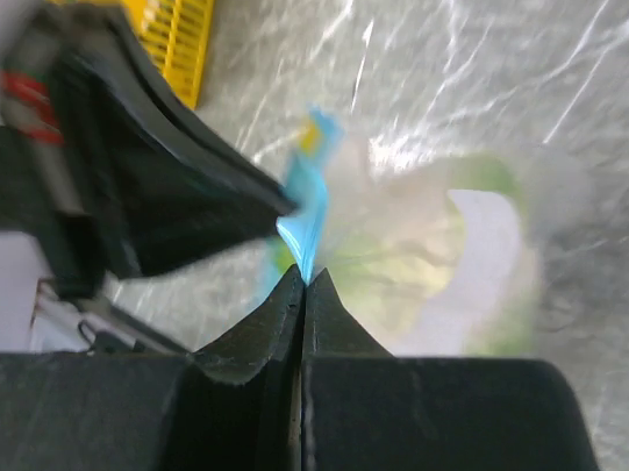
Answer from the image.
Work out how far point (95, 185) is from the camera's viewpoint. Reply in plain English. Its depth is about 155 millimeters.
Work out how far the bag @ (443, 251) is from the camera's viewpoint. Reply in plain English. Its depth is about 419 millimeters.
Work out how far the strip @ (309, 211) is from the camera's viewpoint. Reply in plain English. Its depth is about 209 millimeters.
Work out how far point (172, 28) is from the camera's viewpoint. Reply in plain English. Its depth is about 534 millimeters.
Work out how far point (471, 230) is from the camera's viewpoint. Reply in plain English. Its depth is about 406 millimeters.
Work out how far point (254, 279) is from the camera's viewpoint. Reply in plain English. Its depth is about 547 millimeters.
Taking 800 millimeters as the threshold, is point (436, 184) beyond it from the camera? Nope
Compute the norm of the vector from the strip @ (309, 211) to point (172, 28). Reply in plain English. About 434 millimeters.
